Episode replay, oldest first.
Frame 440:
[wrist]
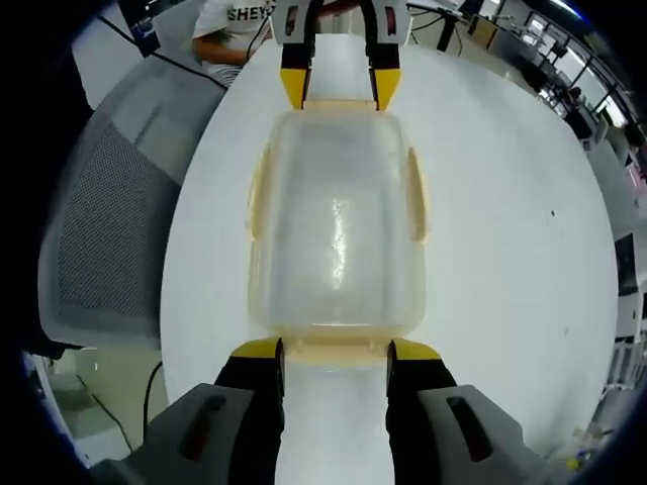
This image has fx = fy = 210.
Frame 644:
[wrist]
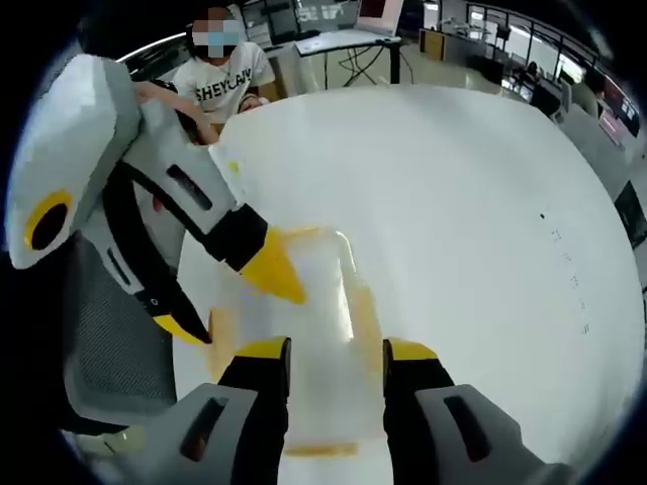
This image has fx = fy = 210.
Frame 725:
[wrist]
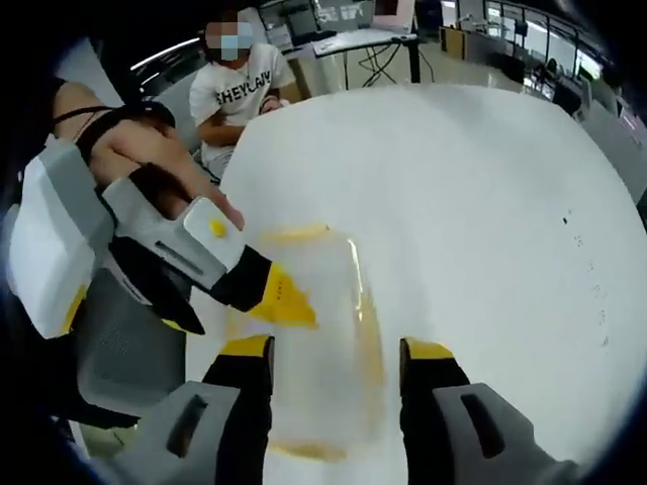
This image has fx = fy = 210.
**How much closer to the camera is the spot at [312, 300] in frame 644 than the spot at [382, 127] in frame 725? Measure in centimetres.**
12.5

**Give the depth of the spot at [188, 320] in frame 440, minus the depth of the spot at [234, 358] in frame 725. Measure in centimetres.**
11.1

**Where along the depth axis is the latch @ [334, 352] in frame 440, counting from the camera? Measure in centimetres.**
11.0

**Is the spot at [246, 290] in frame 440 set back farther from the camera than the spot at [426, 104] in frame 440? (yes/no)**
no

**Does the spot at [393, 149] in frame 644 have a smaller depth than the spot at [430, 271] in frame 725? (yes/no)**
no

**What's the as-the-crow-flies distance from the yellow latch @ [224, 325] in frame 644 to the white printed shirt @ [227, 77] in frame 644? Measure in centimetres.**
87.3

